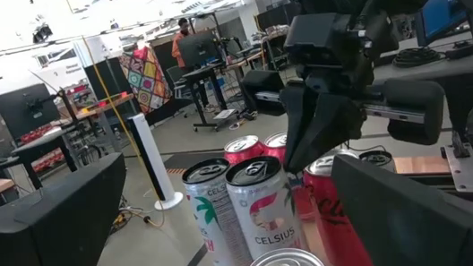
the silver can @ (259, 189) distance from fingertips ... 15.3 cm.
L/R of the Coca-Cola can @ (275, 142) w.r.t. gripper ... Right.
the red can @ (245, 148) left or right of hand ... Right.
the Coca-Cola can @ (275, 142) observed depth ... 40.2 cm.
the red can @ (245, 148) approach depth from the gripper tips ... 28.8 cm.
